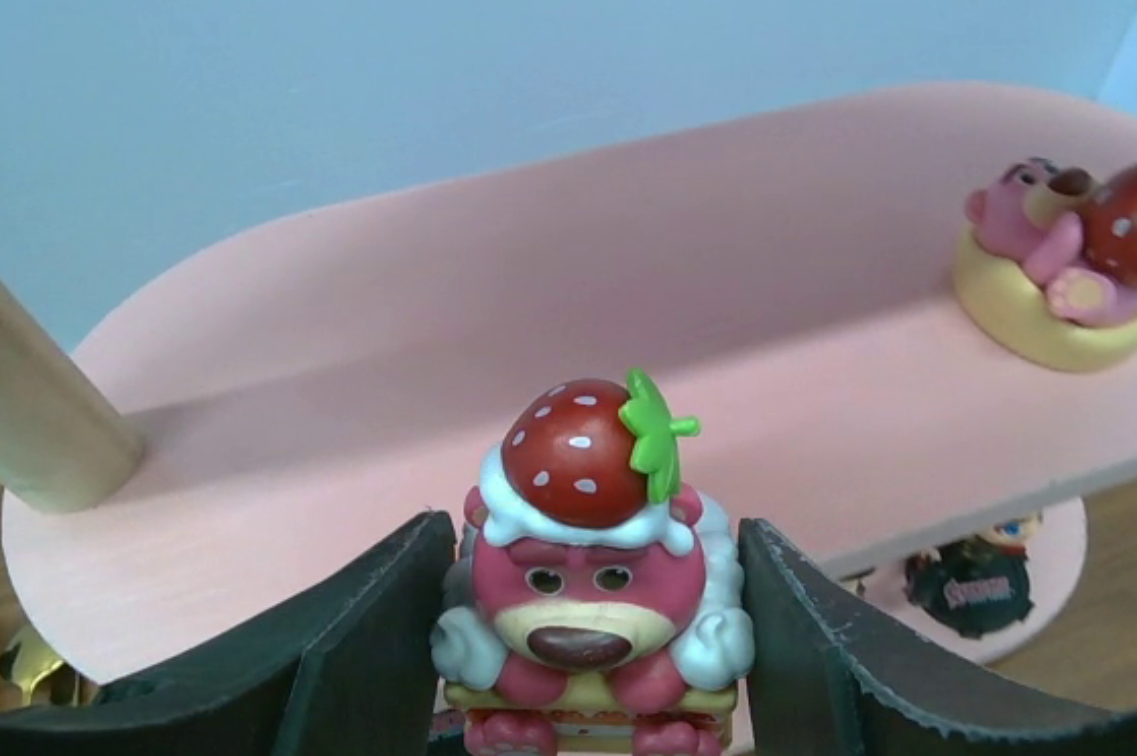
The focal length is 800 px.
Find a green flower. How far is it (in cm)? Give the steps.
Location: (655, 456)
Opposite edges: (648, 377), (677, 495)
Size in pixels = sqrt((677 - 648)**2 + (495 - 377)**2) = 122 px
Real size ~ 1.7 cm
Distance = focal length * real size / size in pixels = 800 * 1.7 / 122 = 11.1 cm
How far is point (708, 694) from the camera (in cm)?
12.3
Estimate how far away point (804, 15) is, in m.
0.491
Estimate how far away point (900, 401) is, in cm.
21.8
